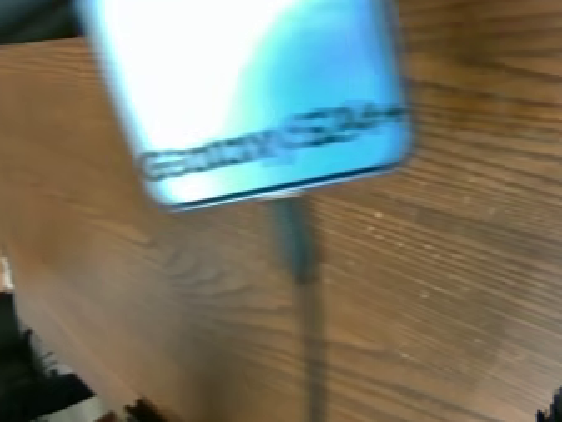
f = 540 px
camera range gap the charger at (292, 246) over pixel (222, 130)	21.1 cm
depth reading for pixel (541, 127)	22.0 cm
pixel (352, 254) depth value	31.2 cm
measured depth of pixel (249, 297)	39.5 cm
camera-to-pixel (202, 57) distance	13.2 cm
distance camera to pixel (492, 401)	26.4 cm
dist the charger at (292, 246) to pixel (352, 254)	5.0 cm
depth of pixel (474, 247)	25.4 cm
